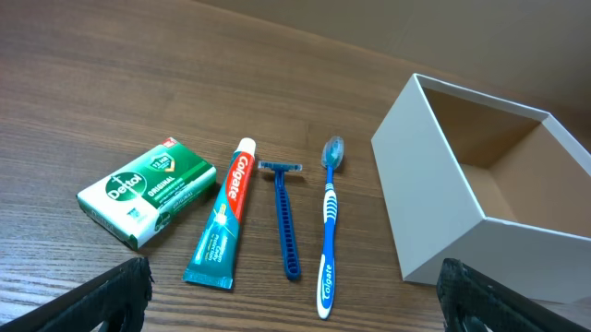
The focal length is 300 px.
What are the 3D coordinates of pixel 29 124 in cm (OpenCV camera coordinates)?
(-24.0, -3.8, 26.6)

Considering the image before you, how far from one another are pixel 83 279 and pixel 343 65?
1.529ft

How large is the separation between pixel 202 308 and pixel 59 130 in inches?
8.28

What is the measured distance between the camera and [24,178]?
0.231 m

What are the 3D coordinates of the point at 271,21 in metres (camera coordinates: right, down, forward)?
(-0.048, -0.275, 0.565)

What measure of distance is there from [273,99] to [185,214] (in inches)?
8.08

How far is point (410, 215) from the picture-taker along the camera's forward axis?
0.273m

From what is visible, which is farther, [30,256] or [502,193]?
[502,193]

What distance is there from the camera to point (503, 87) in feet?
2.204

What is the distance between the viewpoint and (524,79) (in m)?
0.660

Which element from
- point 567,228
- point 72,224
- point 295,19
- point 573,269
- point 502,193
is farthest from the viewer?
point 295,19

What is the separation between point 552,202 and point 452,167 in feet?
0.674

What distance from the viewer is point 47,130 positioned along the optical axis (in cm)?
26.7

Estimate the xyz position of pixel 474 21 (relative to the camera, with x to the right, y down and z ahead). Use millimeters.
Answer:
(341, -279, 569)

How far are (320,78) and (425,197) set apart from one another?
0.908 ft

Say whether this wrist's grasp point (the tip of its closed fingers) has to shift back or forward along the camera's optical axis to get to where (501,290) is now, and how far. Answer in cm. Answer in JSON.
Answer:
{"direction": "back", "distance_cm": 2.6}

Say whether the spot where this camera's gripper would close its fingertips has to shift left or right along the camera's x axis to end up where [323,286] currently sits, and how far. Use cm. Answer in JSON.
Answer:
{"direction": "right", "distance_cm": 2.2}

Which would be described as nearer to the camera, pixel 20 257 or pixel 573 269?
pixel 20 257

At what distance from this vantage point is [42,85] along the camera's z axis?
301mm

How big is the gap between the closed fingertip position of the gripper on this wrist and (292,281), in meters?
0.152

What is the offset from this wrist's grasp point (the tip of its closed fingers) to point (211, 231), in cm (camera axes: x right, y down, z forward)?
(-6.4, 1.6, 13.6)

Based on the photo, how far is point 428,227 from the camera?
9.59 inches

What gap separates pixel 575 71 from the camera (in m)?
0.645

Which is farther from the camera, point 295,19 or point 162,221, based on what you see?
point 295,19

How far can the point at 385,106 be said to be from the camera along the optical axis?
465mm

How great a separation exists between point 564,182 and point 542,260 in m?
0.144

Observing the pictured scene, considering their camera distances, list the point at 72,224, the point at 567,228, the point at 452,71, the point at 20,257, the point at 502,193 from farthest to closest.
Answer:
the point at 452,71, the point at 502,193, the point at 567,228, the point at 72,224, the point at 20,257
